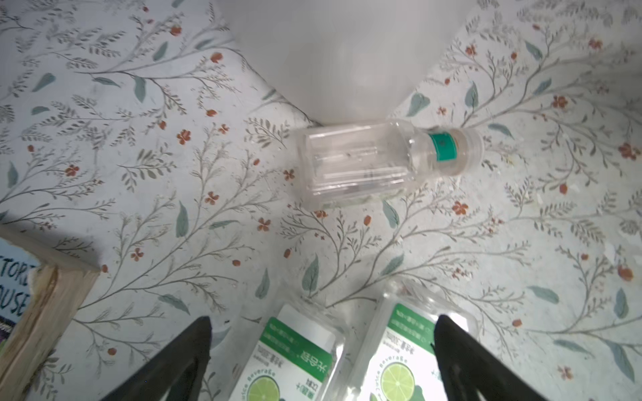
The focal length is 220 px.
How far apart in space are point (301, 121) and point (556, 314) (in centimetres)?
28.9

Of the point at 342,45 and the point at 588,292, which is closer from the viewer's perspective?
the point at 342,45

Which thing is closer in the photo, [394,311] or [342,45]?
[342,45]

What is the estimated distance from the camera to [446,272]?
0.673 ft

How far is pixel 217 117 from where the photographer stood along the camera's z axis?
25.8cm

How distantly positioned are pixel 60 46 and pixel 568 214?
2.026 ft

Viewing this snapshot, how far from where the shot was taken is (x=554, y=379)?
18.1 cm

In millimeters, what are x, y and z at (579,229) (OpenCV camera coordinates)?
(240, 25, 209)

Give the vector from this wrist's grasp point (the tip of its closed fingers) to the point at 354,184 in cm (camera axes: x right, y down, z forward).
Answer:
(2.6, -6.2, 7.6)

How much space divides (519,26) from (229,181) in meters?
0.379

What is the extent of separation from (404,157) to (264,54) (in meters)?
0.144

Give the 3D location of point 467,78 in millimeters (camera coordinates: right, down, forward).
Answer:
(166, -130, 255)

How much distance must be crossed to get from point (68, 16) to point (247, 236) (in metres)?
0.394

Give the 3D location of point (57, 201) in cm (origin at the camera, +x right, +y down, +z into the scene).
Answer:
(-28.3, 0.0, 24.2)

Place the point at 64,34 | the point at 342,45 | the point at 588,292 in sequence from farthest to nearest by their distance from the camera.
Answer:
the point at 64,34 > the point at 588,292 > the point at 342,45

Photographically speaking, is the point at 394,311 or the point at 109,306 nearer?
the point at 394,311

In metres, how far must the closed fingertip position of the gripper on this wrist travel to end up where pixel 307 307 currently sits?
0.117

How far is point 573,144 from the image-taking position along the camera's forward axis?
0.752 ft

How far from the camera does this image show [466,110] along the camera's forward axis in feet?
0.805

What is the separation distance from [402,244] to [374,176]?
0.079 m

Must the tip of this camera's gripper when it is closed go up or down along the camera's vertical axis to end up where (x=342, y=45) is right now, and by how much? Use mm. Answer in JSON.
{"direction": "up", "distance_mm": 136}

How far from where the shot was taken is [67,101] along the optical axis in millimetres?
274

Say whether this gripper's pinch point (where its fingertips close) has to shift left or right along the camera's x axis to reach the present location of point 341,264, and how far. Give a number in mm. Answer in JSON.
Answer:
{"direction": "right", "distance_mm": 20}

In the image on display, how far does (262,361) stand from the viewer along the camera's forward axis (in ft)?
0.521

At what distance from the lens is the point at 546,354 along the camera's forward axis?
186 millimetres

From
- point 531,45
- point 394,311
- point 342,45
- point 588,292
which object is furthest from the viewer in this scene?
point 531,45

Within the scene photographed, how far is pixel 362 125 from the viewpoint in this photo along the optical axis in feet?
0.593
